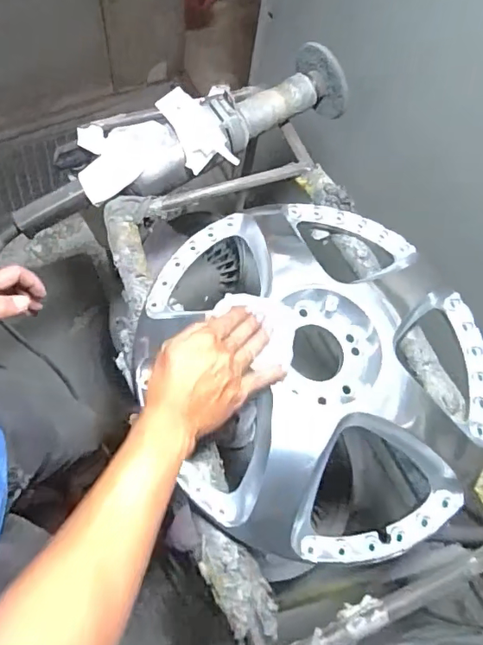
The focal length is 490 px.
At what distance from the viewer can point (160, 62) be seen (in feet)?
5.119

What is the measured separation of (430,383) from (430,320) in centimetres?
8.0

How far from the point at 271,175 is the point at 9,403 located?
18.90 inches

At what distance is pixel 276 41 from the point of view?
980 millimetres

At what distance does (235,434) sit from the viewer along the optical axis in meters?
0.995

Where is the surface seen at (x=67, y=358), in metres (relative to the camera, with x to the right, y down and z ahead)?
(-0.476, 0.078, 1.317)

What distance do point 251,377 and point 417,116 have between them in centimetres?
52.2

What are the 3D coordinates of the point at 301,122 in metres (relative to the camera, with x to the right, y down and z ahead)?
(0.104, -0.374, 0.850)

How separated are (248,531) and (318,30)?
2.889ft

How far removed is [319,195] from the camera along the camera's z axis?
0.730 m

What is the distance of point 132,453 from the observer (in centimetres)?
42.3

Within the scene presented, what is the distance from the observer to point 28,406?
0.618m

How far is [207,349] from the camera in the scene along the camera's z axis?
1.614ft

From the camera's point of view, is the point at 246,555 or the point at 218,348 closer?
the point at 218,348

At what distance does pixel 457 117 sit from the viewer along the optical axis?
2.359 ft

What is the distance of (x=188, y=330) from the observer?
20.37 inches

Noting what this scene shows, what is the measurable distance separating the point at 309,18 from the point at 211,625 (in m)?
1.255

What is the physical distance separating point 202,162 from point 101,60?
3.714 feet

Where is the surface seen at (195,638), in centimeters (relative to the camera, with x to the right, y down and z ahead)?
(-10.6, 62.7, 112.9)
